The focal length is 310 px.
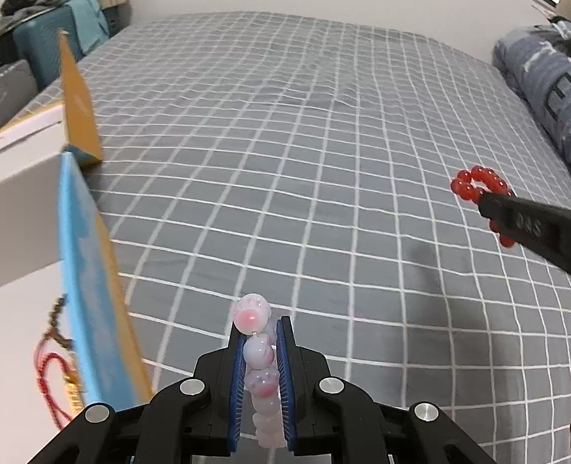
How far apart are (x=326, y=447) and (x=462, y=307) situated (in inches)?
10.43

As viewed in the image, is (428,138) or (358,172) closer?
(358,172)

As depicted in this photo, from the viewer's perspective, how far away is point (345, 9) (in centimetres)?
84.9

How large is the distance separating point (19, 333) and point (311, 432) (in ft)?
0.989

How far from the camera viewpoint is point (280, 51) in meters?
0.732

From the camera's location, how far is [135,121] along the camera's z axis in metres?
0.473

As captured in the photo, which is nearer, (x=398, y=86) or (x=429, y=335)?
(x=429, y=335)

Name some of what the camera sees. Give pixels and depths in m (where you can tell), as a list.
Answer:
- pink bracelet (256, 358)
- bed (312, 138): 0.449 m

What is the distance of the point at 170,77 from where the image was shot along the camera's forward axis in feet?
2.020

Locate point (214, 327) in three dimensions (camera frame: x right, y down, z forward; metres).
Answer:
(-0.057, 0.077, 0.236)

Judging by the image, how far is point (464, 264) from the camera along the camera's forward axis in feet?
0.991

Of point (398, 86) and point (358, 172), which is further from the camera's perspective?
point (398, 86)

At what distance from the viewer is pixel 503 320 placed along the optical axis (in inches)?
10.02

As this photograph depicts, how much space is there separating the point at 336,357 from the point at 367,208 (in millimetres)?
184

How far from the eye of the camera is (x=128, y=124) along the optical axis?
0.466 m

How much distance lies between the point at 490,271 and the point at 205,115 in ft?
1.575

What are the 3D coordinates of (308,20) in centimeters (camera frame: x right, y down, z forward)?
(9.4, -72.0, 86.4)

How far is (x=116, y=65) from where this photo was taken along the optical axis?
679mm
